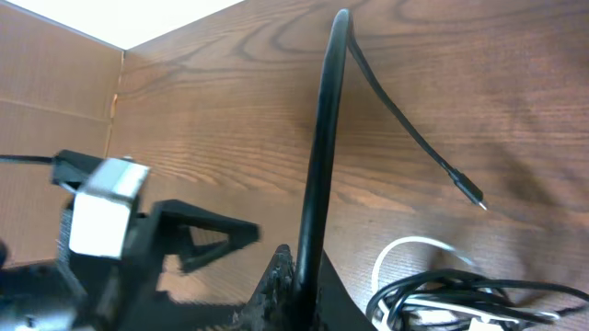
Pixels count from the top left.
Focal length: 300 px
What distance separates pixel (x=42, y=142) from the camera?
Its depth is about 74.9 cm.
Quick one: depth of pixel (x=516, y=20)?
Roughly 29.2 cm.
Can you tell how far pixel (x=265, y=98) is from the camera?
Roughly 49.1 cm from the viewpoint.
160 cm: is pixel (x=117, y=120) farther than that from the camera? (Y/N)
N.
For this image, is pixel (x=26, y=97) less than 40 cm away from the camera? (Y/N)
N.
